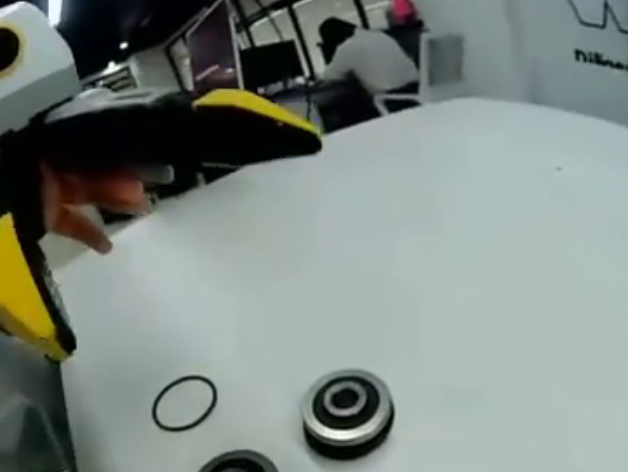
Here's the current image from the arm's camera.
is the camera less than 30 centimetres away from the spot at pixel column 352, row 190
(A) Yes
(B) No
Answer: (B) No
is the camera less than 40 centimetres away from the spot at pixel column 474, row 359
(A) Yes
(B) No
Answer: (A) Yes
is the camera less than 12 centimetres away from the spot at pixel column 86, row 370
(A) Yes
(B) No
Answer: (B) No
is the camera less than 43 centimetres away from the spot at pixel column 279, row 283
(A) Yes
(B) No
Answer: (A) Yes
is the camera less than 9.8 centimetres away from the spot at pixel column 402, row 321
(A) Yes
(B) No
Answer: (B) No
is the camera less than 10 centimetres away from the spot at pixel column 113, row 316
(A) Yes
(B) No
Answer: (B) No
